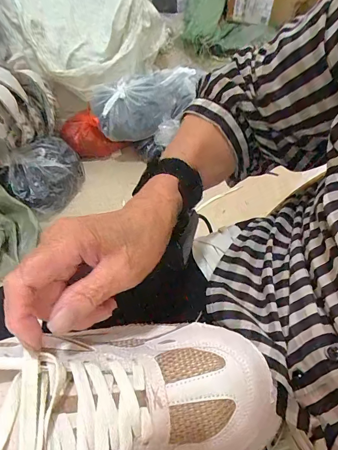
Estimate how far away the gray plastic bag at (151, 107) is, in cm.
97.6
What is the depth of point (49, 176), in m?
0.880
